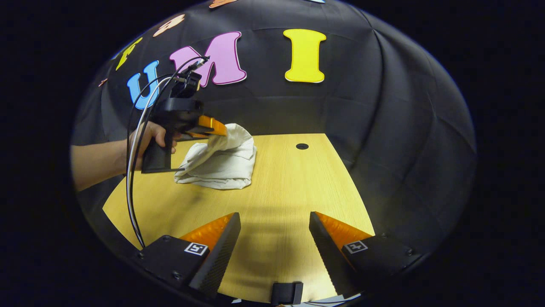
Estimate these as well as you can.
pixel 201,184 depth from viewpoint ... 0.427m
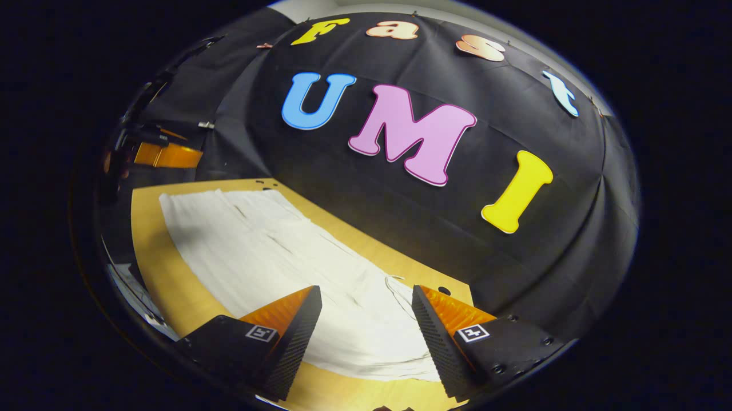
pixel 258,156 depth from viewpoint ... 0.737m
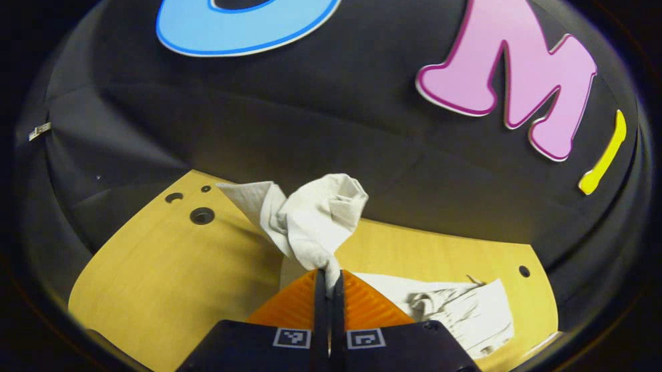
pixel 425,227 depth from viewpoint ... 0.426m
